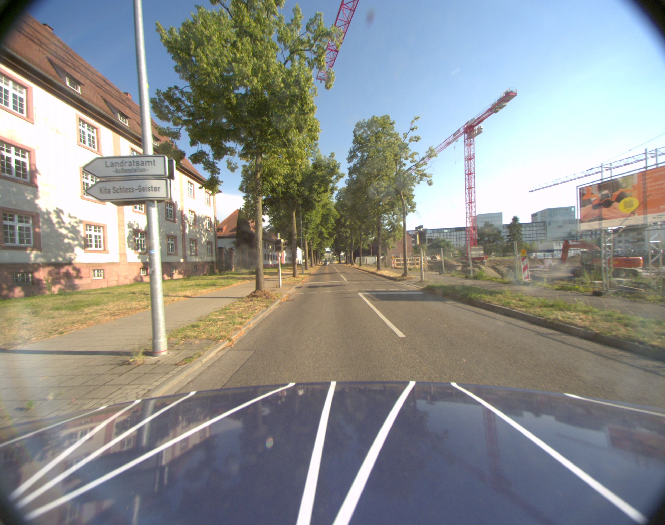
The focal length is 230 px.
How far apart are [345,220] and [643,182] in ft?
95.8

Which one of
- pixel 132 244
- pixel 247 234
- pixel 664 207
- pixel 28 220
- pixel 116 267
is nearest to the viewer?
pixel 664 207

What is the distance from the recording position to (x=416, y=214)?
17.8 metres

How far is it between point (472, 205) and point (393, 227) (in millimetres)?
63807

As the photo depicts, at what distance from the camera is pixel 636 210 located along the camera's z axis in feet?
28.4

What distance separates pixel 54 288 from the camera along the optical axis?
41.9 feet

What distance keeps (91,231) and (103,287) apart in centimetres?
496

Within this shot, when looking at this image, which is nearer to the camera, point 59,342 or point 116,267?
point 59,342

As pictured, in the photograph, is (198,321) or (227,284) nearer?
(198,321)

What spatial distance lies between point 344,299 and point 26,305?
12.2 meters

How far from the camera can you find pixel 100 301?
9.31m

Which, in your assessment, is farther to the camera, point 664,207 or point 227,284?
point 227,284

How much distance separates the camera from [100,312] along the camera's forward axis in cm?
777

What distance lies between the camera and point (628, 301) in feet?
22.8

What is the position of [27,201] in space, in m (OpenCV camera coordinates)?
(-15.47, -3.19, 11.79)

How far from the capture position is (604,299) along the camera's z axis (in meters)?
7.35

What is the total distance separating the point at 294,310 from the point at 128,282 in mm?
16628

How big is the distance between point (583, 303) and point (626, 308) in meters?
0.88

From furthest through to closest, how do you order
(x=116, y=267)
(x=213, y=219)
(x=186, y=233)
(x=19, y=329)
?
(x=213, y=219), (x=186, y=233), (x=116, y=267), (x=19, y=329)

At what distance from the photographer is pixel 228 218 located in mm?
52811

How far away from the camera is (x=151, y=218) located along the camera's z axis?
2023 centimetres

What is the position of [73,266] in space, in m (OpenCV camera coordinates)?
(-15.38, 0.12, 13.81)

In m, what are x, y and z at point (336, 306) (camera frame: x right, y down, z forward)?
(0.09, 1.52, 8.48)
